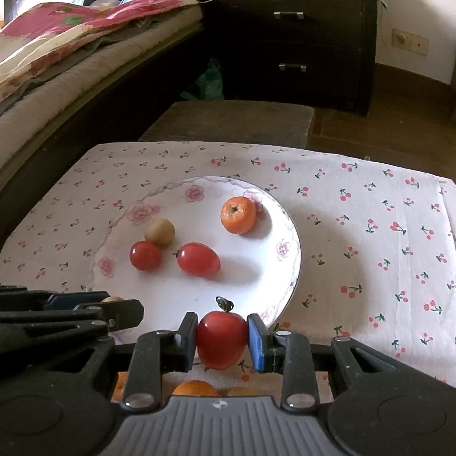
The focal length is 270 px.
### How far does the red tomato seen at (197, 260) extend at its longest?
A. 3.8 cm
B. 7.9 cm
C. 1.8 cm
A.

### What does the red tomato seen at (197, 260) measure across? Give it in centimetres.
2.7 cm.

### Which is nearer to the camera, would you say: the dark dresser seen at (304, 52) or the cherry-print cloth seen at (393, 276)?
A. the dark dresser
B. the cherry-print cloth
B.

